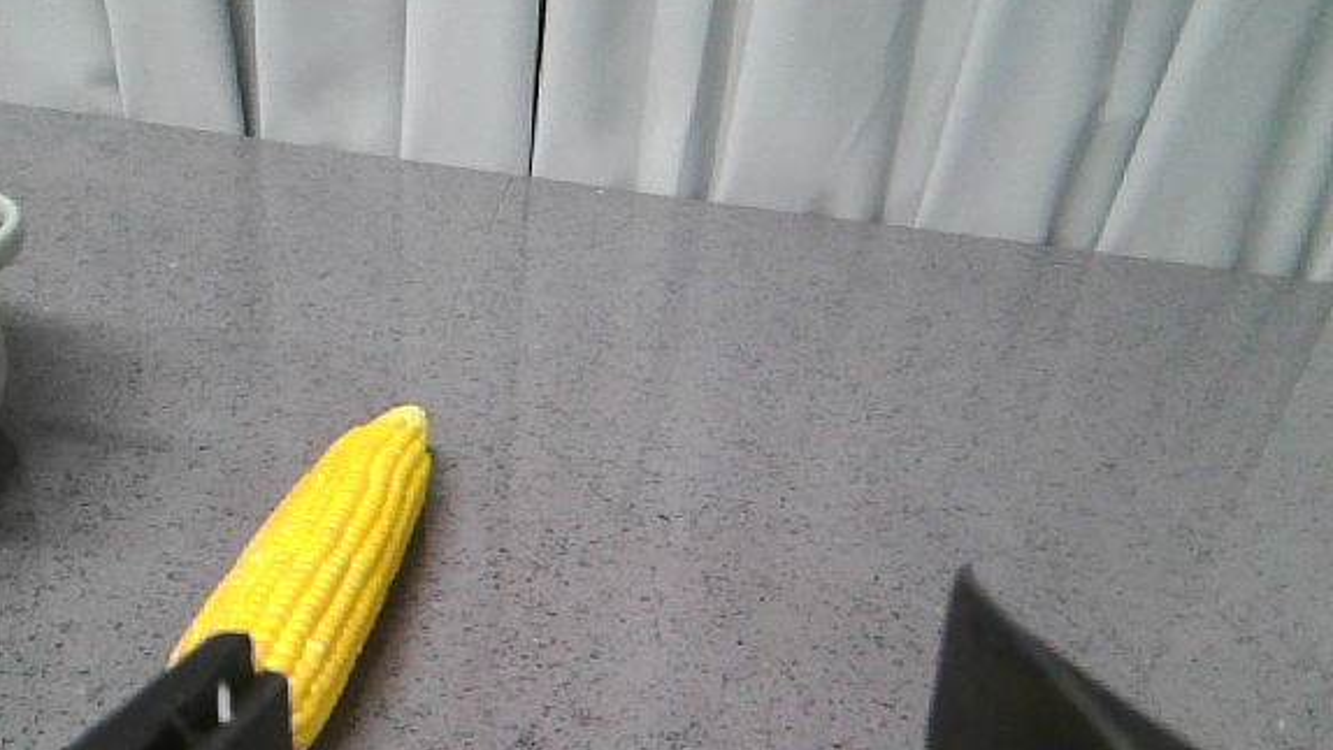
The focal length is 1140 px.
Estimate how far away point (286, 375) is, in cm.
55.0
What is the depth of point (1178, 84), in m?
0.713
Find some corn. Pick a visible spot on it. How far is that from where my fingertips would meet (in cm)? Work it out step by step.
Where the fingertips would meet: pixel (611, 705), depth: about 11.7 cm
Corn: pixel (303, 590), depth: about 36.0 cm
Ahead = object depth - fingertip depth = 36.0 - 11.7 = 24.3 cm
Right of the fingertips: about -9.1 cm
Down from the fingertips: about 3.1 cm
Distance = sqrt(ahead^2 + right^2 + down^2) = sqrt(24.3^2 + (-9.1)^2 + 3.1^2) = 26.1 cm
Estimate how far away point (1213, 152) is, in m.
0.733
